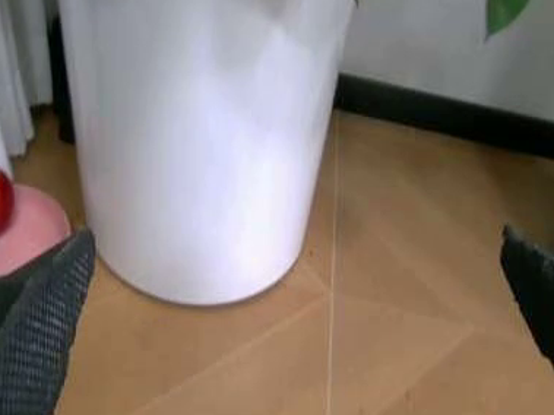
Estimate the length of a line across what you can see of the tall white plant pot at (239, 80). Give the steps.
Actual span ≈ 32.8 cm
Endpoints: (73, 101), (337, 69)
Span in pixels = √((337 − 73)² + (101 − 69)²) = 266 px
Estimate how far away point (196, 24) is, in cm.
45.8
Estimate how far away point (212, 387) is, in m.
0.574
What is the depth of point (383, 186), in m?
0.884
